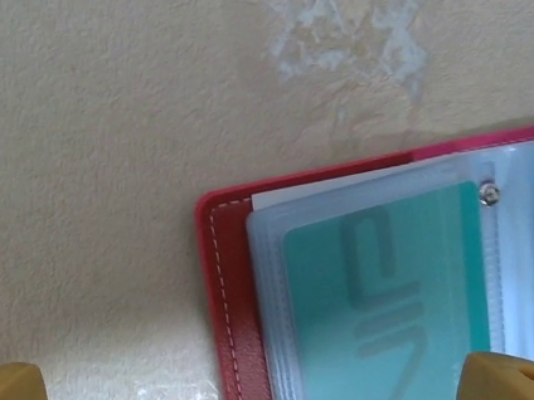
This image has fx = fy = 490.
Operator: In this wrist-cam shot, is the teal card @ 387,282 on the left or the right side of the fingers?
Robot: Right, judging by the image.
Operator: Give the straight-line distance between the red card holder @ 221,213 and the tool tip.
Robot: That's about 3.7 centimetres.
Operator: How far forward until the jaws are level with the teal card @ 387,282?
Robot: 2.7 centimetres from the fingertips.
